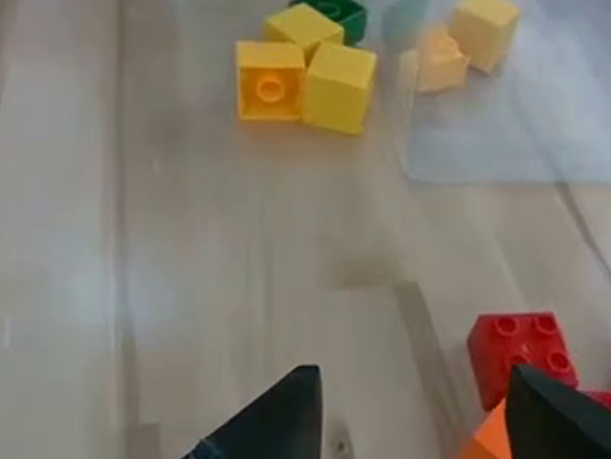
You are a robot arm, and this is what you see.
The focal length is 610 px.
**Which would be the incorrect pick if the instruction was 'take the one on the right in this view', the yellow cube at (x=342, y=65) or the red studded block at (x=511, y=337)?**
The yellow cube

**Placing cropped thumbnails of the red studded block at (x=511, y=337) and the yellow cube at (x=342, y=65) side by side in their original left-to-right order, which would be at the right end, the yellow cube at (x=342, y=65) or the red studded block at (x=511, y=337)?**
The red studded block

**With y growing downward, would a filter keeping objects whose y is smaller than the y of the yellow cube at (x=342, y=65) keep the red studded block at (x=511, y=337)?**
No

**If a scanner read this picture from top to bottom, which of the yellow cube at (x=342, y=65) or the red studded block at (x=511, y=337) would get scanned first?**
The yellow cube

